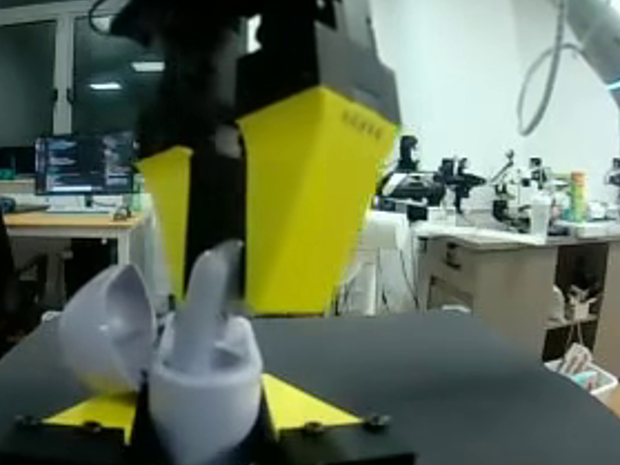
Prompt: Need the camera-distance difference: the spot at pixel x=474, y=107 minus the spot at pixel x=450, y=421. I need it in centimeters. Leave out the unit.
Response: 237

Prompt: The spot at pixel x=401, y=41 and the spot at pixel x=450, y=421: distance, in centimeters? Leave out the unit.
Response: 267

Prompt: Who's farther from the camera here, the spot at pixel x=498, y=3 or the spot at pixel x=363, y=374?
Response: spot at pixel x=498, y=3

Prompt: Measure the spot at pixel x=498, y=3 to the spot at pixel x=363, y=374, straight line. I need it in centimeters. Leave out the unit.
Response: 303

